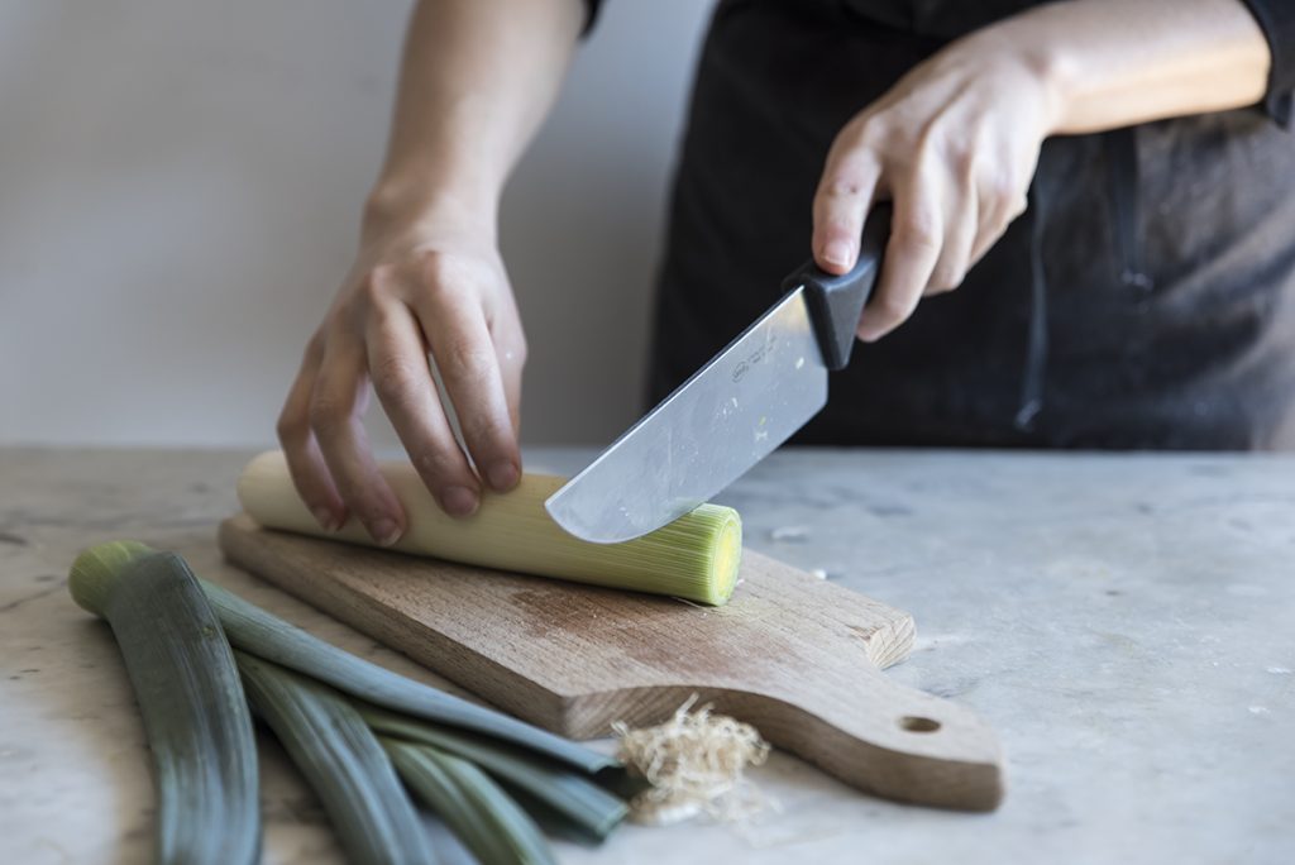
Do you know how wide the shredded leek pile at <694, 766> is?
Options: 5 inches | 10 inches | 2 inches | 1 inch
2 inches
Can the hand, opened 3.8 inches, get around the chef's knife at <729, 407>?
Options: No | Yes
Yes
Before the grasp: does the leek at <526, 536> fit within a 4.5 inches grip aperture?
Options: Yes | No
Yes
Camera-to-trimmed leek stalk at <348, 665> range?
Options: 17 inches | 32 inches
32 inches
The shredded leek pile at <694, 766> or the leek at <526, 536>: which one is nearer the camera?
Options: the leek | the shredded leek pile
the shredded leek pile
